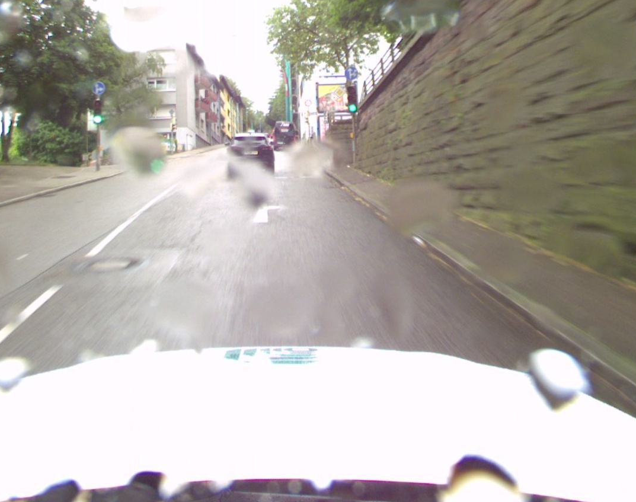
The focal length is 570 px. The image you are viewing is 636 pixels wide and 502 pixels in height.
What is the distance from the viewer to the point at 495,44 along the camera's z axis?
30.0ft

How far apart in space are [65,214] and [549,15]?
951 centimetres

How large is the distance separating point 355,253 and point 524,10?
439cm

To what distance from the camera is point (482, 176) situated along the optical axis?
925cm

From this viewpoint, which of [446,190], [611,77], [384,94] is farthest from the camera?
[384,94]

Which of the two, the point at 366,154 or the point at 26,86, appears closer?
the point at 366,154

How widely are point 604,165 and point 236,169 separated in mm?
15713

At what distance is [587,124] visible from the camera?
6.42 m

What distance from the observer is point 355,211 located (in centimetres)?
1157

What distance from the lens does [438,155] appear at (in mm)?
11774

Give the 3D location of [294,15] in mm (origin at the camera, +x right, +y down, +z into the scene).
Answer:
(-1078, -10694, 25018)

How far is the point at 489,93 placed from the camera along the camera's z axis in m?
9.34

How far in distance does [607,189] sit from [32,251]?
7052mm

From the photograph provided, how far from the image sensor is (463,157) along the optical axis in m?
10.3

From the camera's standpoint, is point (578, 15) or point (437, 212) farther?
point (437, 212)

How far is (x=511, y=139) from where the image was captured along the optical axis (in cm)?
829

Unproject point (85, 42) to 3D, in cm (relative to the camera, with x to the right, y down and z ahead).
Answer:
(-1300, -1128, 2940)

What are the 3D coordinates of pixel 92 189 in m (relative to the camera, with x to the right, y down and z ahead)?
(-6.82, -1.79, 16.69)

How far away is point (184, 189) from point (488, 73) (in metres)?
9.17

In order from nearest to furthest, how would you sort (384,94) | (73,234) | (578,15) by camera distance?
(578,15), (73,234), (384,94)

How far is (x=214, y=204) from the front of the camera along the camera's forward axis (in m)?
12.6

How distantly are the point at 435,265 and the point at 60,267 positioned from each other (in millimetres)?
4416

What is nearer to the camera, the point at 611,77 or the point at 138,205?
the point at 611,77
